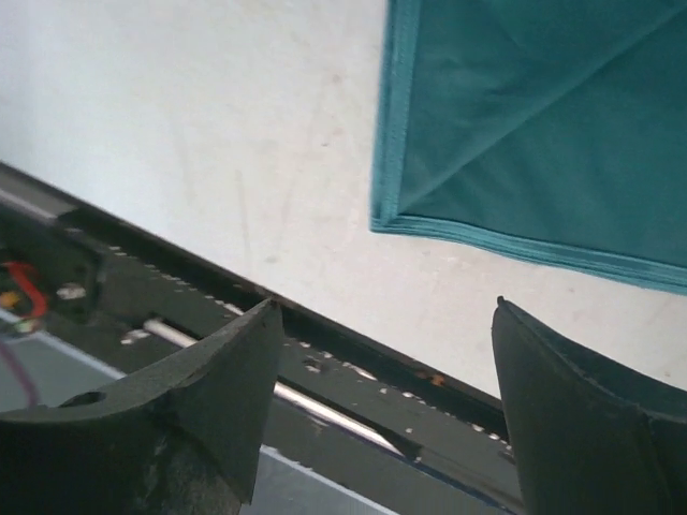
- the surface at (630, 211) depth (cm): 23
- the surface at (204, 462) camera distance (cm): 9
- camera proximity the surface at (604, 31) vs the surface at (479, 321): surface at (604, 31)
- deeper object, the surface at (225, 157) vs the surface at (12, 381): surface at (12, 381)
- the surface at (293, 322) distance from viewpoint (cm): 33
